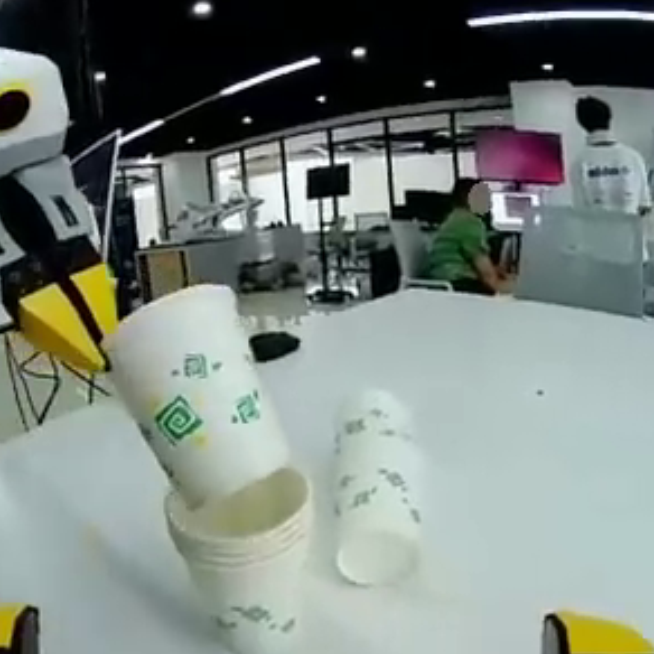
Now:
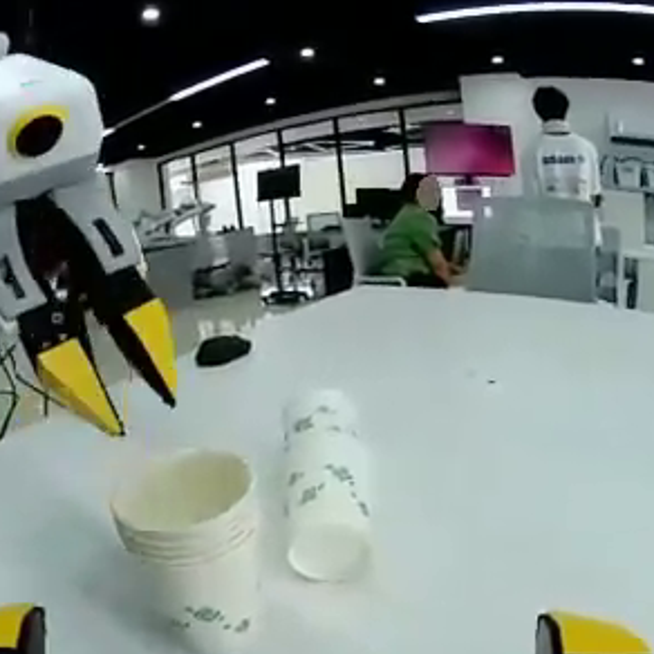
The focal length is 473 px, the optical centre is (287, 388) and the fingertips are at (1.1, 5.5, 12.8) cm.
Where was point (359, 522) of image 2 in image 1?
[410, 529]
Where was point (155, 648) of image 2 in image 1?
[196, 645]
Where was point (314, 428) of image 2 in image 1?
[367, 431]
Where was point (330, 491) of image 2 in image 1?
[382, 496]
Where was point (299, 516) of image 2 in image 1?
[349, 519]
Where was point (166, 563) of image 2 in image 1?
[209, 562]
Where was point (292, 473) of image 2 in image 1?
[344, 476]
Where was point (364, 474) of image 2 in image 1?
[416, 479]
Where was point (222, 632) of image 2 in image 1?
[268, 631]
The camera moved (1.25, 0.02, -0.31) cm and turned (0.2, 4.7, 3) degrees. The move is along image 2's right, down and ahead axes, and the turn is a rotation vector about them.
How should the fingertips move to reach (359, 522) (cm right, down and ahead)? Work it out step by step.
In image 1: (410, 529)
Lens distortion: too large to triangulate
Depth: about 28.1 cm
Right of the camera: about 4.5 cm
Down from the camera: about 8.3 cm
Offset = (right, down, depth) - fingertips = (4.5, 8.3, 28.1) - (1.1, 5.5, 12.8) = (3.4, 2.8, 15.3) cm
Would closing now pinch that exact spot? no
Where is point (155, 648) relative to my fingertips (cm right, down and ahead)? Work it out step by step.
In image 1: (196, 645)
Lens distortion: too large to triangulate
Depth: about 25.0 cm
Right of the camera: about -8.1 cm
Down from the camera: about 15.9 cm
Offset = (right, down, depth) - fingertips = (-8.1, 15.9, 25.0) - (1.1, 5.5, 12.8) = (-9.2, 10.4, 12.2) cm
Would closing now pinch that exact spot? no
